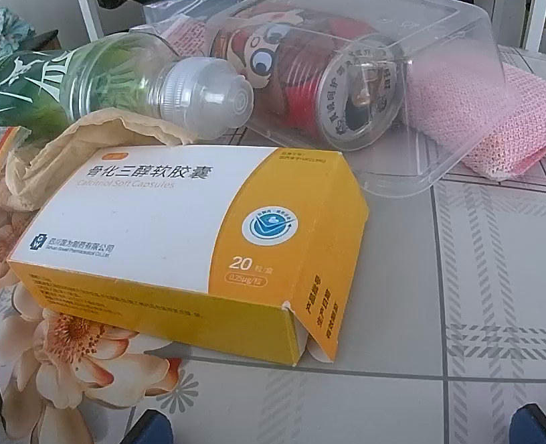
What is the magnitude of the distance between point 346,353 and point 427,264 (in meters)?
0.051

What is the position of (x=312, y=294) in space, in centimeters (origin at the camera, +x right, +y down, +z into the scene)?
(1.2, 2.2, 12.1)

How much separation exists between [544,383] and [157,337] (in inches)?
5.61

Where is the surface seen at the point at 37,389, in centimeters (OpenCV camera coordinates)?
(-10.0, 6.1, 13.9)

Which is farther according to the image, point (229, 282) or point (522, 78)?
point (522, 78)

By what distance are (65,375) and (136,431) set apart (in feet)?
0.215

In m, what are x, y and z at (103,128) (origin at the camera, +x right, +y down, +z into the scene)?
(-0.081, -0.046, 0.181)

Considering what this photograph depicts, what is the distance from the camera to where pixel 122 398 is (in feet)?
0.435

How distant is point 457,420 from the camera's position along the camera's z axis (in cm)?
10.8

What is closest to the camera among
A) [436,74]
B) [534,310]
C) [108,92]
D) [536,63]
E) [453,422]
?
[453,422]

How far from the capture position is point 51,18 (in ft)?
4.558

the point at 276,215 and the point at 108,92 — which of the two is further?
the point at 108,92

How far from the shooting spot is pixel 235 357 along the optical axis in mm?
138

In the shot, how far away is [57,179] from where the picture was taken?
18.6cm

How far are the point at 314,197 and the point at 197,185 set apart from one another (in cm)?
4.5

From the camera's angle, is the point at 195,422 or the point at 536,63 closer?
the point at 195,422

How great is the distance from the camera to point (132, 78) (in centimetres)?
19.9

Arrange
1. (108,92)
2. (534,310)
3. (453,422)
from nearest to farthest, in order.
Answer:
(453,422) → (534,310) → (108,92)

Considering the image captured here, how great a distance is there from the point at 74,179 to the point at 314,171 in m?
0.108

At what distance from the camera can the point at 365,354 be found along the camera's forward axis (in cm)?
13.1

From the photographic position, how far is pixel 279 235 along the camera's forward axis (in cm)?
13.0

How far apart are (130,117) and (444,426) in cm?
17.4

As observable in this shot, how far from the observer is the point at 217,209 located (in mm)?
142
